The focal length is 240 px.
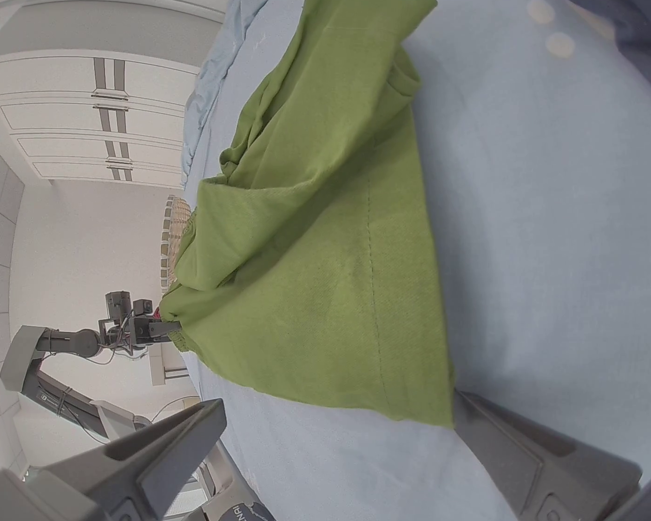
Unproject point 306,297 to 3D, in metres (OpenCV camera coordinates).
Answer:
(-0.009, 0.017, 0.108)

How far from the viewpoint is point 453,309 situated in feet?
0.235

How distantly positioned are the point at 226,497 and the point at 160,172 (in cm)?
244.2

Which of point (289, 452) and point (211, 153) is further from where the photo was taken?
point (211, 153)

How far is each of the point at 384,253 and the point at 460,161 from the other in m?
0.041

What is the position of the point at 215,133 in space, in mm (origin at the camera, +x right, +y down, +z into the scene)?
(-260, -306, 515)

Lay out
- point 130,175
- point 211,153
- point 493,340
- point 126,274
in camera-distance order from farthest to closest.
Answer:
1. point 126,274
2. point 130,175
3. point 211,153
4. point 493,340

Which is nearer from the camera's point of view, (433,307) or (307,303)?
(433,307)

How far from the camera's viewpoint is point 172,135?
1481 millimetres

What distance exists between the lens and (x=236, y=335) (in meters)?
0.155

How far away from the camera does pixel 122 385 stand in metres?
2.228

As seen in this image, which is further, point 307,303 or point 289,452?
point 289,452

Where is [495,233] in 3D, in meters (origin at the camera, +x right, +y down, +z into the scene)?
(0.051, -0.009, 0.063)

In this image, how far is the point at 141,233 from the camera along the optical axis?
7.460 feet

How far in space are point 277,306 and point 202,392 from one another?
501 millimetres

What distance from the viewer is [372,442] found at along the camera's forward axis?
0.090m

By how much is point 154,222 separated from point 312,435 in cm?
298.0

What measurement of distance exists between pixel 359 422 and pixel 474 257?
8.9cm

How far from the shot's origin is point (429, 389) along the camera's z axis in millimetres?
67

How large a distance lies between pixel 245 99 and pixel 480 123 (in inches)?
14.47

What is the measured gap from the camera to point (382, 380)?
0.077 m

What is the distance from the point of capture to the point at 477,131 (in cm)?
6.8

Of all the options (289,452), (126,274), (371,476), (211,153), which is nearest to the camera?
(371,476)
